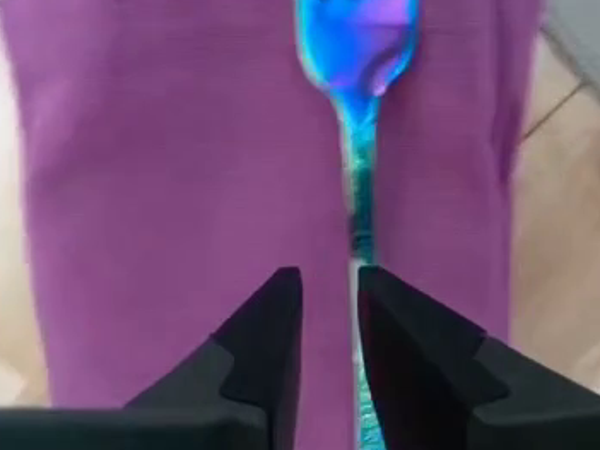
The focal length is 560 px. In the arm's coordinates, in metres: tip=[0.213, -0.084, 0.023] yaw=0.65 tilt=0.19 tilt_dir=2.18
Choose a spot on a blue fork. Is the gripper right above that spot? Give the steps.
Blue fork: pixel (356, 35)
Spot straight below the gripper: (320, 253)
Error right in the image ≈ 0.008 m
Error up in the image ≈ 0.052 m
Image right, in the arm's axes = (cos(yaw), sin(yaw)) = (cos(0.65), sin(0.65)) = (0.796, 0.605)
Image up, in the arm's axes = (-sin(yaw), cos(yaw)) = (-0.605, 0.796)
Move = error right * image right + error up * image up = 0.008 * (0.796, 0.605) + 0.052 * (-0.605, 0.796) = (-0.025, 0.046) m
Target = tip + move = (0.213, -0.084) + (-0.025, 0.046) = (0.188, -0.038) m
Distance to move = sqrt((-0.025)^2 + 0.046^2) = 0.052 m
Lined up (within 0.02 m)? 0.052 >= 0.02, so no
